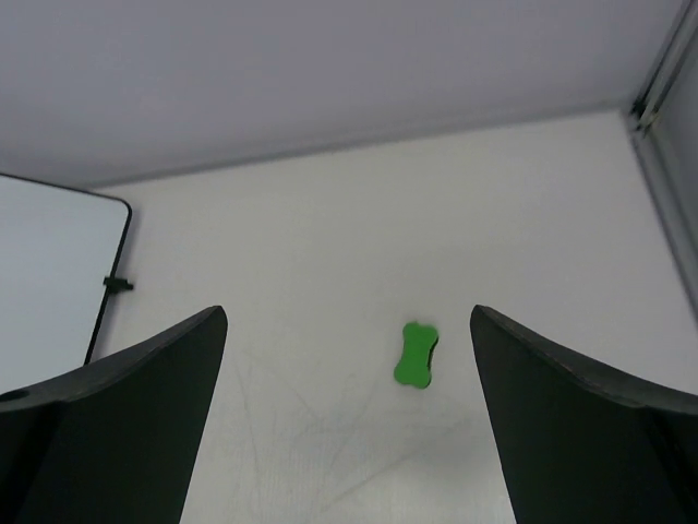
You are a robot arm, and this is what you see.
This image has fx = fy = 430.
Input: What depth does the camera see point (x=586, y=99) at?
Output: 61.0 cm
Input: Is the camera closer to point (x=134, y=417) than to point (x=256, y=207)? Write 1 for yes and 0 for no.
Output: 1
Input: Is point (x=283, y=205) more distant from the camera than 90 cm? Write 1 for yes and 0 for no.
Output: 0
